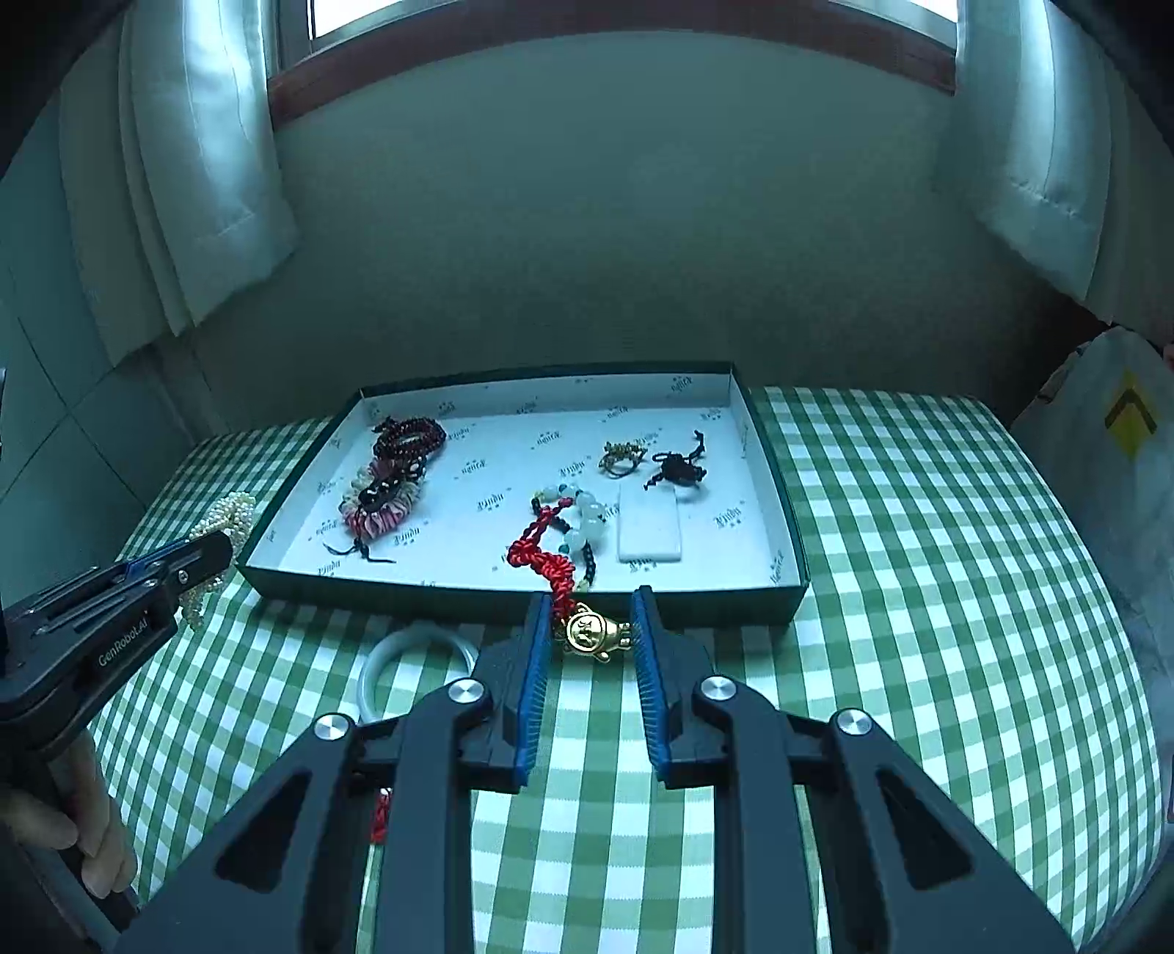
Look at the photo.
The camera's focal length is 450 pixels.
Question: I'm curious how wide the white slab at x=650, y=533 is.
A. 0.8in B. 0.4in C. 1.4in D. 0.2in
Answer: C

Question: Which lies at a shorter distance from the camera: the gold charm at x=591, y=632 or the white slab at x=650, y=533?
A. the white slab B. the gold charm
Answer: B

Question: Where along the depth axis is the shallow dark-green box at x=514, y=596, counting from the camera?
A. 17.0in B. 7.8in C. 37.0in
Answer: B

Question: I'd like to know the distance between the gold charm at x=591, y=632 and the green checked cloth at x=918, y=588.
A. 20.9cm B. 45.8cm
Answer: A

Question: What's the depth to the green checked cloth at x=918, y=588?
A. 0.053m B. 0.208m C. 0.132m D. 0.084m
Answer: B

